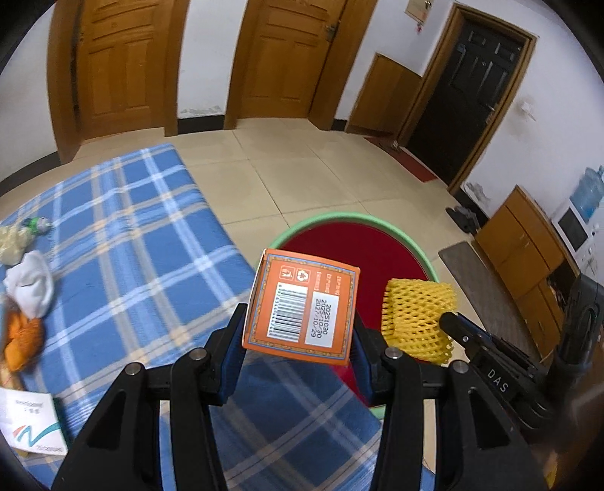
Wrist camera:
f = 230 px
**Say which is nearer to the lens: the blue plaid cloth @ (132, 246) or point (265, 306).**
Pretty sure it's point (265, 306).

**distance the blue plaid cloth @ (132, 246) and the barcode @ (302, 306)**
~17.8 cm

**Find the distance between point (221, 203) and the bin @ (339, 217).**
~85.6 cm

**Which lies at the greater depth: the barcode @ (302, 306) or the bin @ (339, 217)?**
The more distant is the bin.

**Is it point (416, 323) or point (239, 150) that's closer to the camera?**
Point (416, 323) is closer.

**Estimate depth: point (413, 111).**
Around 195.3 cm.

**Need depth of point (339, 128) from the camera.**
198.5 cm, roughly.

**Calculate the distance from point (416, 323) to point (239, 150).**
Estimated: 144.5 cm.

